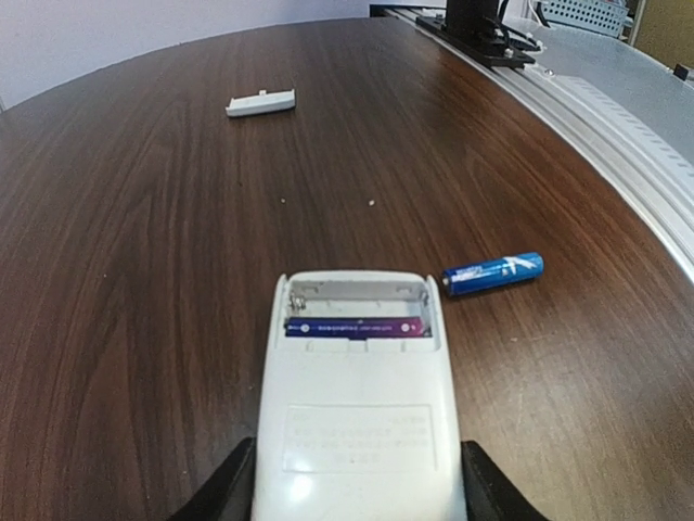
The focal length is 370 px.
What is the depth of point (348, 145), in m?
0.203
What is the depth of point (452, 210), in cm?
16.6
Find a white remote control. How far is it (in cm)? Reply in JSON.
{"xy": [360, 436], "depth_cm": 8.5}
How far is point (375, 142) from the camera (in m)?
0.205
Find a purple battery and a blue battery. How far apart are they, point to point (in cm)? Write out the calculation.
Purple battery: pixel (392, 326), depth ≈ 11.1 cm
Blue battery: pixel (500, 271), depth ≈ 13.1 cm
Offset in the image plane ≈ 4.7 cm
Depth offset = 13.1 - 11.1 = 2.0 cm
Distance = sqrt(offset in the image plane^2 + depth offset^2) = sqrt(4.7^2 + 2.0^2) = 5.1 cm
